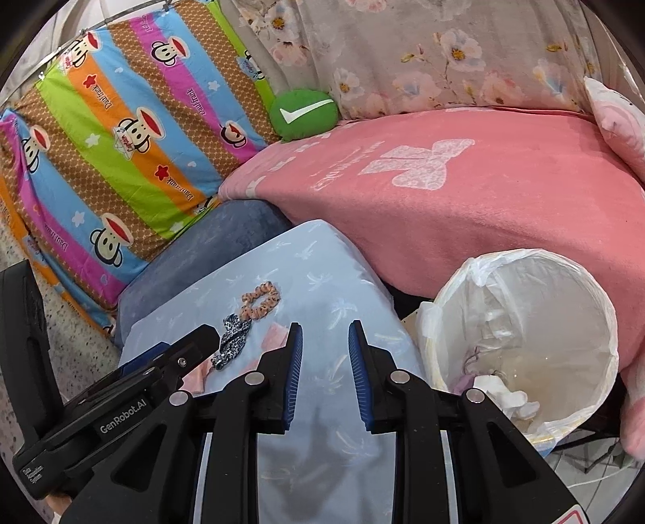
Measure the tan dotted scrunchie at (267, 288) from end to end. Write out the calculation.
Actual size ~ 7.5 cm
Endpoints: (239, 313), (278, 291)
Size in the image = sqrt((278 - 239)**2 + (313 - 291)**2) = 45 px
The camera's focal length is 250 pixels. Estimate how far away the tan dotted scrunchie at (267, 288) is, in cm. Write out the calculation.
Distance = focal length * actual size / size in the image = 250 * 7.5 / 45 = 41.7 cm
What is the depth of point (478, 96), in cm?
61.3
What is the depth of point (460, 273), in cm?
27.5
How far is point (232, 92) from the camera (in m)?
0.919
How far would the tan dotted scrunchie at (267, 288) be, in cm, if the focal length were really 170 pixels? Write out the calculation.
Distance = focal length * actual size / size in the image = 170 * 7.5 / 45 = 28.3 cm
